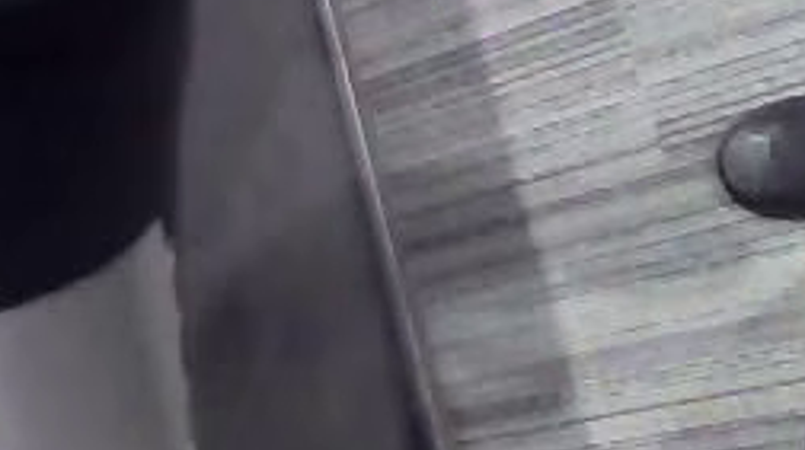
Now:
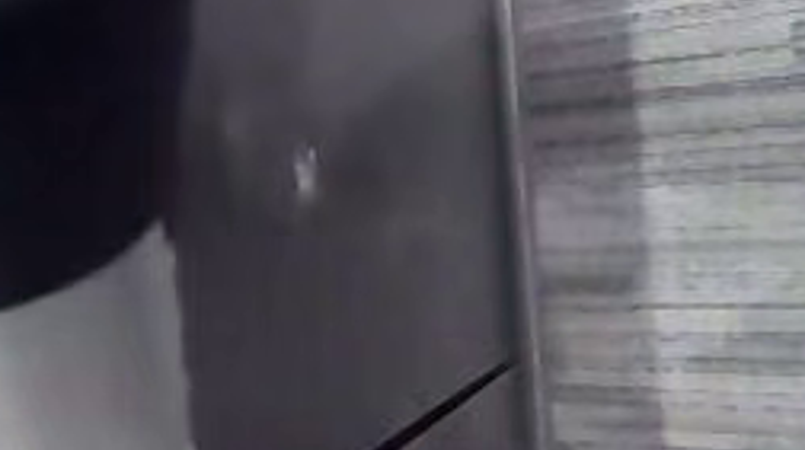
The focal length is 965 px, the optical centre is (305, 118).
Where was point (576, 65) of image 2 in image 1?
[465, 193]
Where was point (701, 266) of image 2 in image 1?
[621, 371]
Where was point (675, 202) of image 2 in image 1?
[585, 311]
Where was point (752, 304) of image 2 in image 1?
[678, 401]
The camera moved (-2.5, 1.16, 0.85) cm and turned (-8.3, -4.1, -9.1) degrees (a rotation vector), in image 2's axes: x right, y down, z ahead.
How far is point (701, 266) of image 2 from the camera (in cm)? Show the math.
Match in image 1: (621, 371)
Lens distortion: small
With the camera's turn undone = (621, 371) rotated by (8.3, 4.1, 9.1) degrees = (655, 282)
Disparity in x = 655 - 701 = -46 px
Pixels from centre = 655 - 305 = 350 px
Depth = (focal length * move right - pixels from centre * move ahead) / disparity = (965 * (-2.5) - 350 * 0.85) / (-46) = (-2412.5 - 297.5) / (-46) = -2710 / (-46) = 58.9 cm
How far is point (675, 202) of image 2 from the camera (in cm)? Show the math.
Match in image 1: (585, 311)
Lens distortion: small
With the camera's turn undone = (585, 311) rotated by (8.3, 4.1, 9.1) degrees = (631, 219)
Disparity in x = 631 - 675 = -44 px
Pixels from centre = 631 - 305 = 326 px
Depth = (focal length * move right - pixels from centre * move ahead) / disparity = (965 * (-2.5) - 326 * 0.85) / (-44) = (-2412.5 - 277.1) / (-44) = -2689.6 / (-44) = 61.1 cm
